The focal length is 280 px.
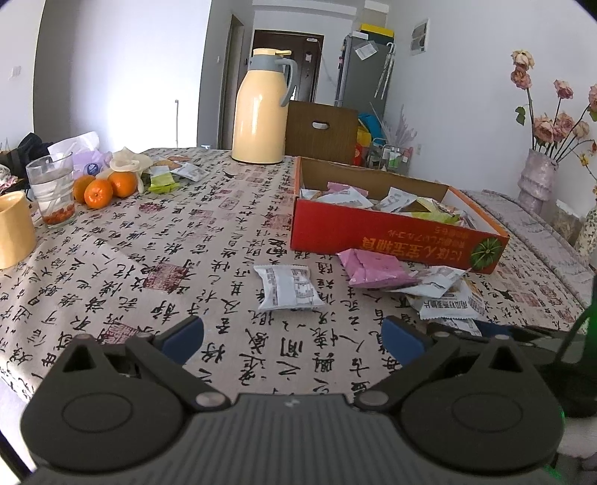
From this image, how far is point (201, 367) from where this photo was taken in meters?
0.191

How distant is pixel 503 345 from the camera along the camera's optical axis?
0.237 feet

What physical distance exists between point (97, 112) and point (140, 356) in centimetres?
364.0

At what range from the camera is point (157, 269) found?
28.1cm

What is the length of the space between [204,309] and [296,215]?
151 millimetres

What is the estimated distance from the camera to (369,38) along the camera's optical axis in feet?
8.105

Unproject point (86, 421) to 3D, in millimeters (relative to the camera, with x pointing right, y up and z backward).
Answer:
(-46, -38, -40)

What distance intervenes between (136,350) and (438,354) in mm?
97

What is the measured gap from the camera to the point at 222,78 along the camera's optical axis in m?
2.996

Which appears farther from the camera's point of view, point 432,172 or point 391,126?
point 391,126

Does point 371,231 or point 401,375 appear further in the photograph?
point 371,231

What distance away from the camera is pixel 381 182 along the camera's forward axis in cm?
52.4

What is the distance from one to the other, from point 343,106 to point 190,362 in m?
3.267

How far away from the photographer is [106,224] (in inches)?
13.80

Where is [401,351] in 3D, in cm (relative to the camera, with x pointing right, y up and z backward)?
(4.7, -4.5, -11.0)

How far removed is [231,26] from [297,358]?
165.54 inches

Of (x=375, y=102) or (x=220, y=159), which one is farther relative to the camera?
(x=375, y=102)

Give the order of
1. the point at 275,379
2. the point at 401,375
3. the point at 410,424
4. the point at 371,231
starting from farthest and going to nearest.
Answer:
the point at 371,231, the point at 275,379, the point at 401,375, the point at 410,424

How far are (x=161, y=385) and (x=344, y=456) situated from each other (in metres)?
0.051

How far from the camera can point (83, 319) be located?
0.201 metres

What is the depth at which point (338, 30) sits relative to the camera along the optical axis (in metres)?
3.662

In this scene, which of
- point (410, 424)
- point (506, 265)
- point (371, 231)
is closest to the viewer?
point (410, 424)

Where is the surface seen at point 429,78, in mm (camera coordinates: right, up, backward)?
(1064, 1340, -1690)
